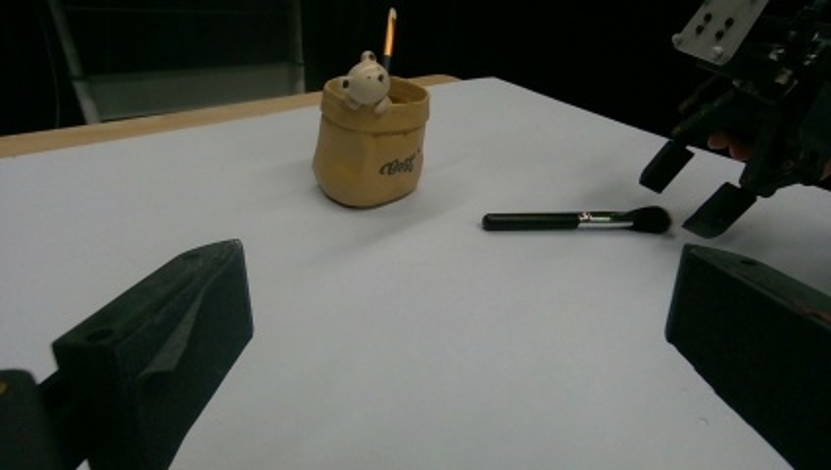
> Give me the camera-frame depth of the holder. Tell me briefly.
Depth: 28.7 centimeters.
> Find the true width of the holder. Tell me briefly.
7.6 centimeters wide.
